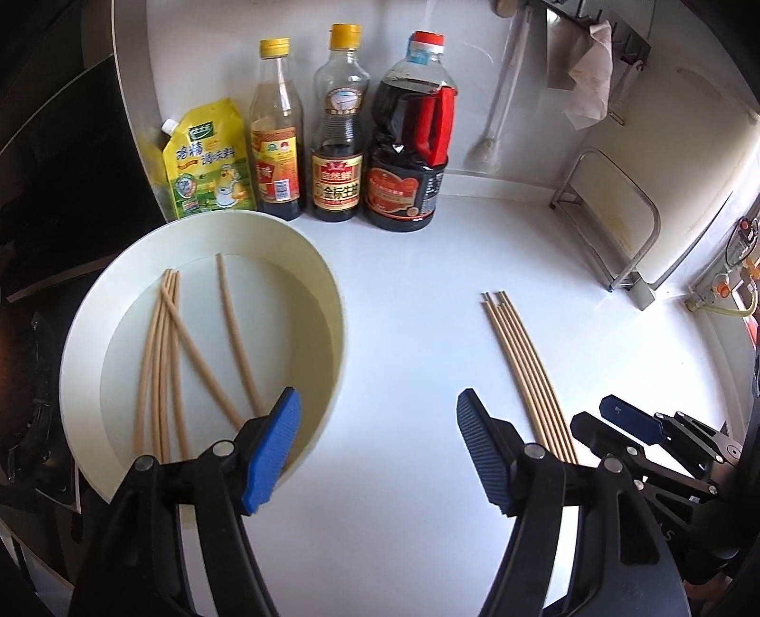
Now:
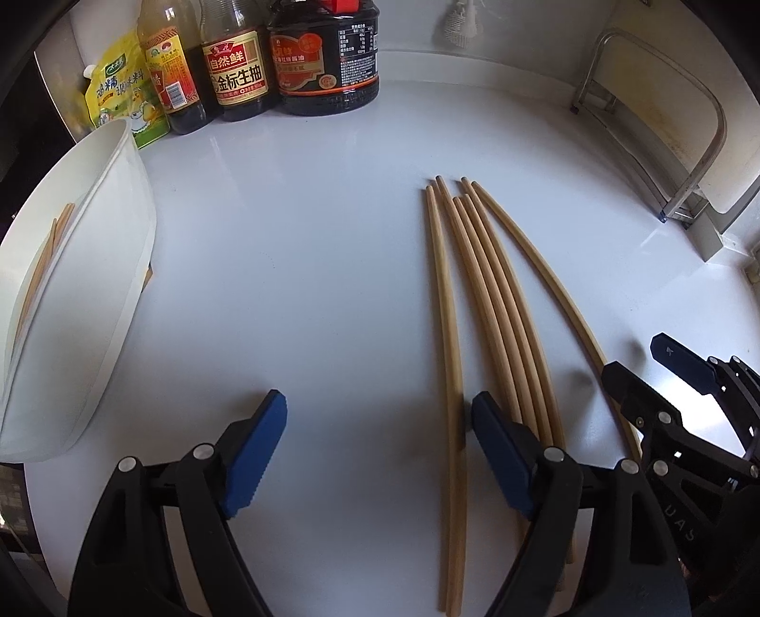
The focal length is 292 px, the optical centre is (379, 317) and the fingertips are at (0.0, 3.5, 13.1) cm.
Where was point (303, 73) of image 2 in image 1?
[398, 203]
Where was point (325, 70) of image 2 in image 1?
[414, 204]
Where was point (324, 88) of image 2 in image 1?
[409, 215]
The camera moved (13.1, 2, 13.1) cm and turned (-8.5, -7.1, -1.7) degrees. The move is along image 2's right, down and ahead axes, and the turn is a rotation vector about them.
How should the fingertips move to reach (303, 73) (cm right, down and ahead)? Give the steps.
Same point in image 1: (398, 203)
Lens distortion: too large to triangulate
Depth ≈ 17.4 cm
Right of the camera ≈ -6.4 cm
Down from the camera ≈ -20.5 cm
From the fingertips = (right, down, depth) - fingertips = (-6.4, -20.5, 17.4) - (0.0, 3.5, 13.1) = (-6.4, -24.0, 4.3) cm
Between the fingers? no
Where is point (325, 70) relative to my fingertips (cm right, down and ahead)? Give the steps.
Same point in image 1: (414, 204)
Lens distortion: too large to triangulate
Depth ≈ 17.2 cm
Right of the camera ≈ -4.4 cm
Down from the camera ≈ -20.5 cm
From the fingertips = (right, down, depth) - fingertips = (-4.4, -20.5, 17.2) - (0.0, 3.5, 13.1) = (-4.4, -24.0, 4.1) cm
Between the fingers? no
